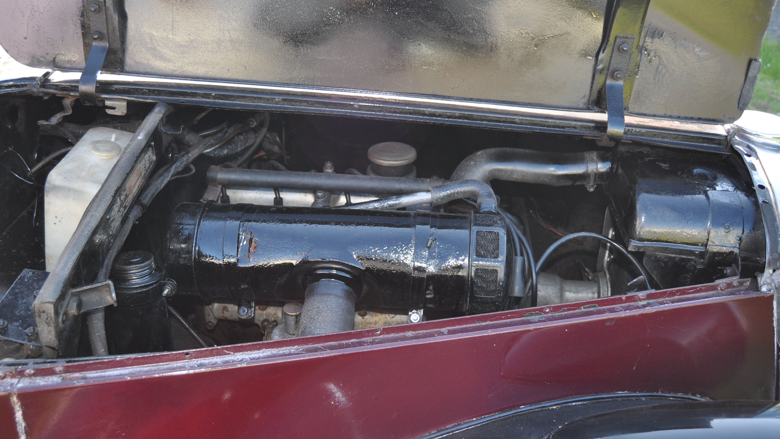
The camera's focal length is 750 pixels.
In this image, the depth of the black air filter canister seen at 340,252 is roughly 102 cm.
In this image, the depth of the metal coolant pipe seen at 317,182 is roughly 121 cm.
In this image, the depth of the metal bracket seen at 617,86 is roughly 111 cm.
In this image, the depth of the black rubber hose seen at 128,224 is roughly 102 cm.
